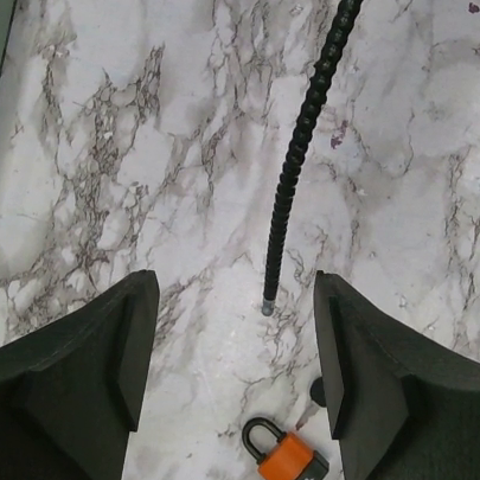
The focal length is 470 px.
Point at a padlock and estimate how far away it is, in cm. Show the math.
Location: (288, 468)
Endpoints: (261, 475), (299, 437)
Size in the image = √((299 − 261)² + (475 − 437)²) = 54 px
True size ≈ 4.4 cm
Distance = focal length × true size ÷ size in the image = 470 × 4.4 ÷ 54 = 38.3 cm
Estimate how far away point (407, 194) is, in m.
0.378
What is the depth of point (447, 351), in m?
0.086
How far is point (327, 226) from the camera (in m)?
0.386
